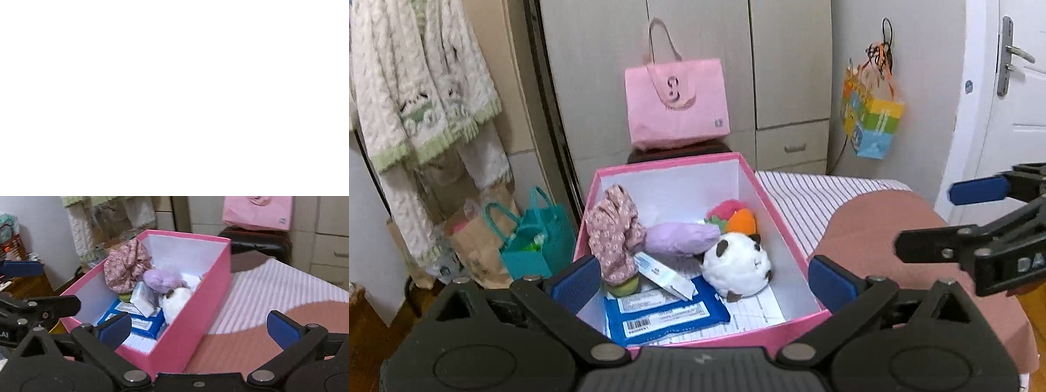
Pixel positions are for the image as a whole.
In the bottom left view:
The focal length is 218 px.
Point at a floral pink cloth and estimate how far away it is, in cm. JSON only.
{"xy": [127, 264], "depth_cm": 38.6}
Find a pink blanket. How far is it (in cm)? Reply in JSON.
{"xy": [247, 348], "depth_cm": 32.7}
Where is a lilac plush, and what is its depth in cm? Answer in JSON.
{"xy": [164, 279], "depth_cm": 35.8}
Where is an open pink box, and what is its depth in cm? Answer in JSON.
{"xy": [195, 317], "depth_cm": 30.8}
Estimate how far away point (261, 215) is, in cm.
92.0
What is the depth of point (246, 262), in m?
0.56
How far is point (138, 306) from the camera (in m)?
0.36
